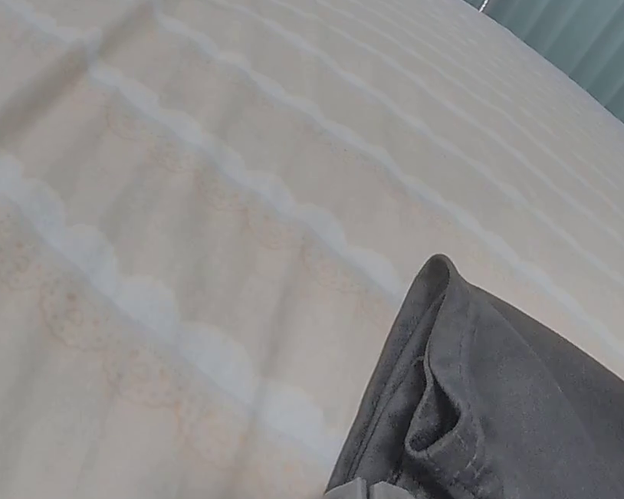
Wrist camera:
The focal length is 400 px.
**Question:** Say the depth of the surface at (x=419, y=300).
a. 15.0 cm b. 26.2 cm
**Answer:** a

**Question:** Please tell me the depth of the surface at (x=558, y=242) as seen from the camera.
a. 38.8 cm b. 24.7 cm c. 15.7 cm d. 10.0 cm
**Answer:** b

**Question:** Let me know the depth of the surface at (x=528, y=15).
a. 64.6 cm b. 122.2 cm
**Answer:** b

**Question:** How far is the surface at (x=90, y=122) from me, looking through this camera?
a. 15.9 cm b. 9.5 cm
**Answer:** a

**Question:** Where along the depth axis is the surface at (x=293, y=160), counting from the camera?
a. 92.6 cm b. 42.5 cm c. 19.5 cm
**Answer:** c

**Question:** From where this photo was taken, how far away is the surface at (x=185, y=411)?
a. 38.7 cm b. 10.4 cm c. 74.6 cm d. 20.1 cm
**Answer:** b

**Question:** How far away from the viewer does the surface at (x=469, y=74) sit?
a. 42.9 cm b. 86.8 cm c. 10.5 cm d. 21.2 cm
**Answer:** a

